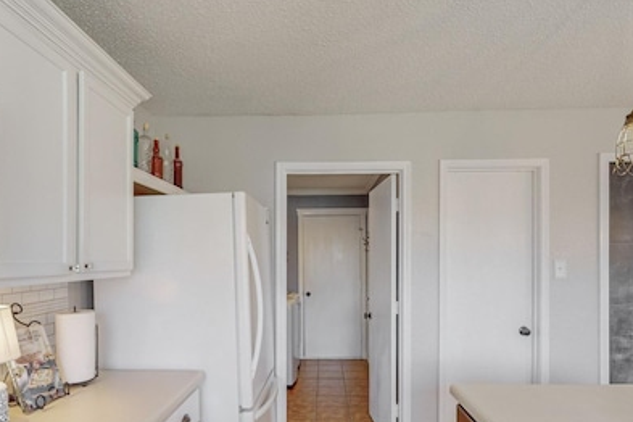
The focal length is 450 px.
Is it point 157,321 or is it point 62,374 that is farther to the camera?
point 157,321

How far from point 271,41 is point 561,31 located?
1231 millimetres

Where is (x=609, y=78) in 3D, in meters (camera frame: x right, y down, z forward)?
(1.55, -0.69, 2.49)

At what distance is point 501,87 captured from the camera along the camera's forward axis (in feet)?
8.59

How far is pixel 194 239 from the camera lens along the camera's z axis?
200cm

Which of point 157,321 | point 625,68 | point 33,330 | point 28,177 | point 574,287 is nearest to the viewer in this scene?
point 28,177

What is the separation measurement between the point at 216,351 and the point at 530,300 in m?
2.08

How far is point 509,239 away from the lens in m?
2.97

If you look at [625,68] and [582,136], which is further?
[582,136]

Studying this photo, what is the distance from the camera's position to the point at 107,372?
6.30ft

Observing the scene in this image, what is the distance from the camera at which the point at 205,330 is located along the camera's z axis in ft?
6.42

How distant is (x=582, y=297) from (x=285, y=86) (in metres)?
2.23

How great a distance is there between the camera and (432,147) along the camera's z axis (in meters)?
2.99

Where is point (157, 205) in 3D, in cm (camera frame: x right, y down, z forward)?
(-72, -2, 203)

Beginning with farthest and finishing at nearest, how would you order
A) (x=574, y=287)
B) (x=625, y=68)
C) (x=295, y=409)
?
(x=295, y=409), (x=574, y=287), (x=625, y=68)

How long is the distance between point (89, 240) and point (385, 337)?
2.13m

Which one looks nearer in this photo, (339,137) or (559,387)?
(559,387)

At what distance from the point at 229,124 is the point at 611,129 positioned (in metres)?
2.44

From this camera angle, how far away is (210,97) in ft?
8.93

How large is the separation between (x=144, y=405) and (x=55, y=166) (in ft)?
2.74

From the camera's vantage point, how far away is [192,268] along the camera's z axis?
6.51 ft

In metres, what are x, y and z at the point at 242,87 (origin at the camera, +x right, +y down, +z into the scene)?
(-0.41, -0.67, 2.59)

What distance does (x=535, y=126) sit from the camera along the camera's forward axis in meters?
2.97
